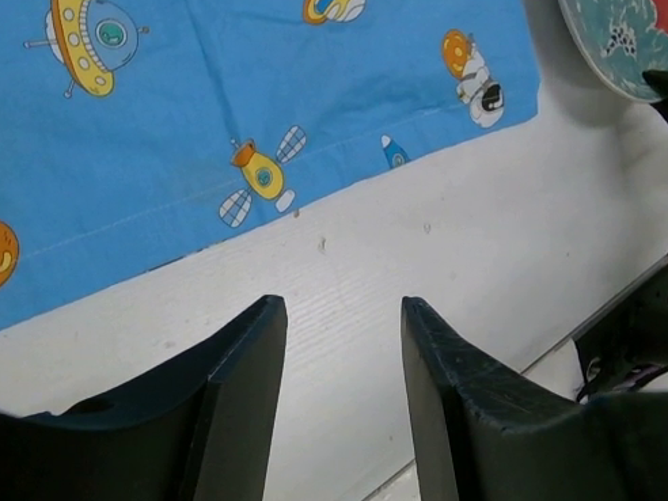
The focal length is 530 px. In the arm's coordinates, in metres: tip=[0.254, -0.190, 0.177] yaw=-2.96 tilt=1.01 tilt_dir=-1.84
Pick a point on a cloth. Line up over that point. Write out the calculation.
Cloth: pixel (150, 84)
Going straight down, the gripper lands at: (175, 273)
Gap right in the image ≈ -0.015 m
Gap up in the image ≈ 0.097 m
Image right, in the arm's axes = (cos(yaw), sin(yaw)) = (cos(-2.96), sin(-2.96)) = (-0.984, -0.181)
Image up, in the arm's axes = (-sin(yaw), cos(yaw)) = (0.181, -0.984)
Move = gap right × image right + gap up × image up = -0.015 × (-0.984, -0.181) + 0.097 × (0.181, -0.984) = (0.032, -0.093) m
New position = tip + move = (0.254, -0.190) + (0.032, -0.093) = (0.286, -0.283) m
Distance to move = √(0.032² + (-0.093)²) = 0.098 m
Lined up before moving (within 0.02 m)? 0.098 ≥ 0.02, so no
